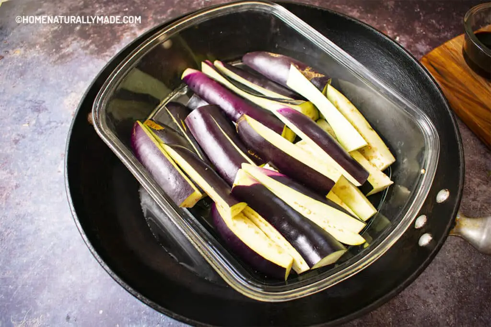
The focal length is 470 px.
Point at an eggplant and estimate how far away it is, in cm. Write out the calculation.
Position in the image: (312, 208)
Edge pixels: (242, 165), (364, 239)
Apparent size = √((364 − 242)² + (239 − 165)²) = 143 px
Physical size ≈ 9.8 cm
Distance from the camera = focal length × physical size / apparent size = 470 × 9.8 / 143 = 32.2 cm
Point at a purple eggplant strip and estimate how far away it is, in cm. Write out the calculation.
Position in the image: (228, 100)
Edge pixels: (182, 74), (283, 130)
Apparent size = √((283 − 182)² + (130 − 74)²) = 115 px
Physical size ≈ 9.2 cm
Distance from the camera = focal length × physical size / apparent size = 470 × 9.2 / 115 = 37.6 cm
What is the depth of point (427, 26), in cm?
49.0
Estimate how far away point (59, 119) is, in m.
0.455
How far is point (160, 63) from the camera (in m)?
0.398
